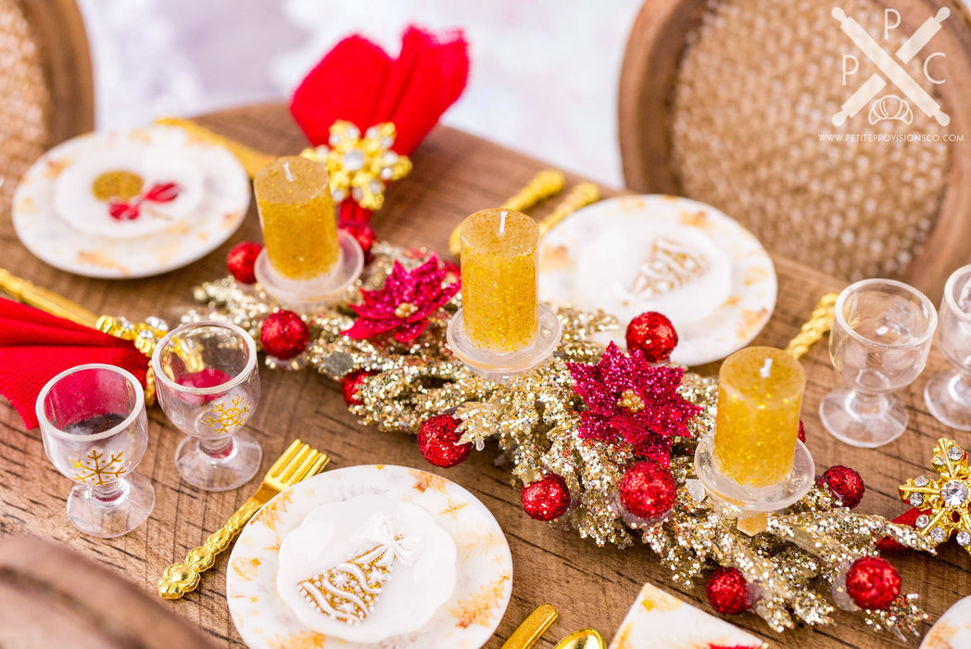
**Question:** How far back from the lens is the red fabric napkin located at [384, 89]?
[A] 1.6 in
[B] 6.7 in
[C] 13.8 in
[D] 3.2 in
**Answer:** B

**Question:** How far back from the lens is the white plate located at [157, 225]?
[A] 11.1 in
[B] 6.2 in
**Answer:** B

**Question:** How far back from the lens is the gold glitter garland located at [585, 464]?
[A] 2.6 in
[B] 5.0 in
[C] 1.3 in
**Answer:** B

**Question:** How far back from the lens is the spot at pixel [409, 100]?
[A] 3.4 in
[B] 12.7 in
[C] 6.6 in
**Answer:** C

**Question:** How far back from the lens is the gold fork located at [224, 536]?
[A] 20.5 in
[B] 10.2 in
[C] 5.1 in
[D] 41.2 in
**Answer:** C

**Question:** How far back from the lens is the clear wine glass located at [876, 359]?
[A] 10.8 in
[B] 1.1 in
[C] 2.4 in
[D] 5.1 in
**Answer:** D

